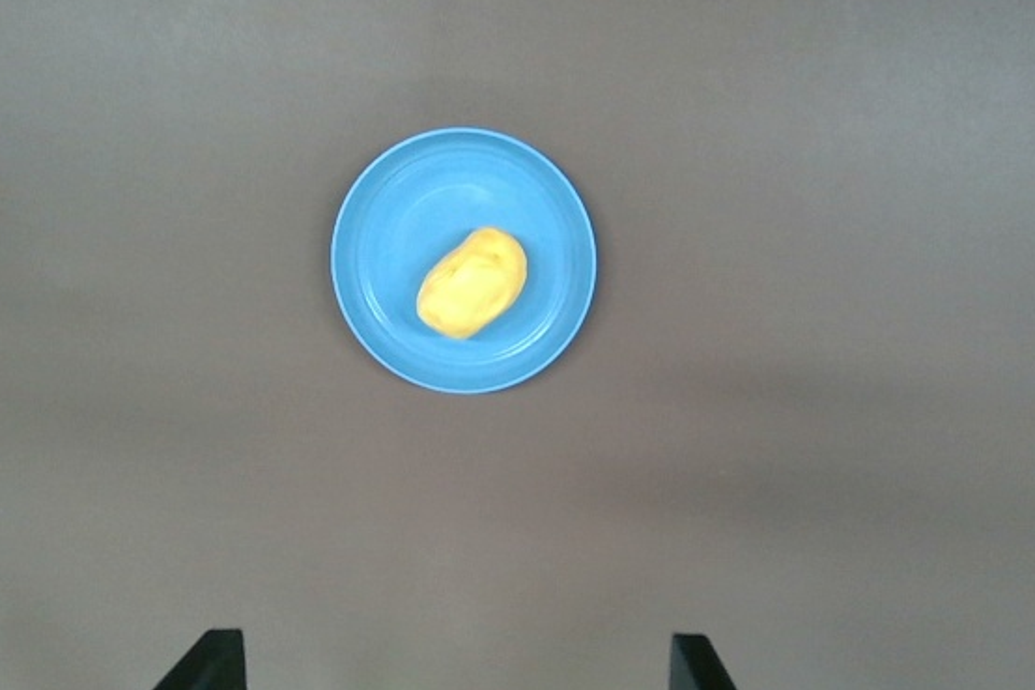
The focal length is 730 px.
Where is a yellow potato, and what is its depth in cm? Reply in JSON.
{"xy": [477, 281], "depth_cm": 51.7}
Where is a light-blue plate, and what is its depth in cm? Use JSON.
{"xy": [447, 182], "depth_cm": 54.5}
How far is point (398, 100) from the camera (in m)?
0.531
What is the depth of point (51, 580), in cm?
64.6
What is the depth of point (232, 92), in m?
0.530
